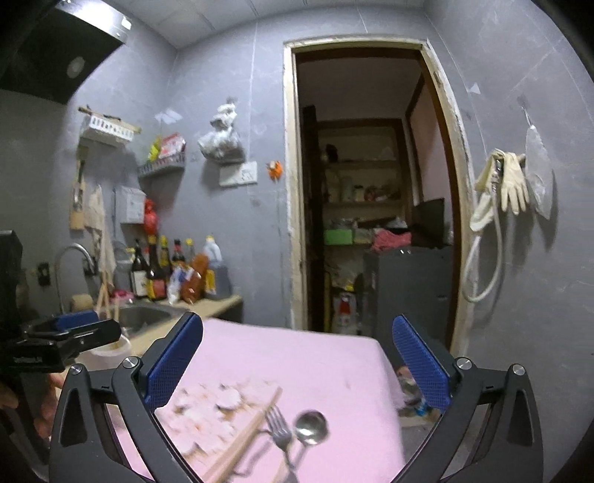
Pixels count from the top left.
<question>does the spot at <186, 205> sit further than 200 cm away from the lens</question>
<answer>No.</answer>
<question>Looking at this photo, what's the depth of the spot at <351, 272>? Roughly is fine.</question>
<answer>Looks like 208 cm.</answer>
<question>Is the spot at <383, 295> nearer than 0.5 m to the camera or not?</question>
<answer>No.</answer>
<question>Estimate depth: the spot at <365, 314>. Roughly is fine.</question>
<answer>The depth is 152 cm.</answer>
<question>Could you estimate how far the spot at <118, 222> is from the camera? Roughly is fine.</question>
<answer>Somewhere near 81 cm.</answer>
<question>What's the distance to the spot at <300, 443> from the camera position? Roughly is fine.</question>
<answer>Approximately 20 cm.</answer>
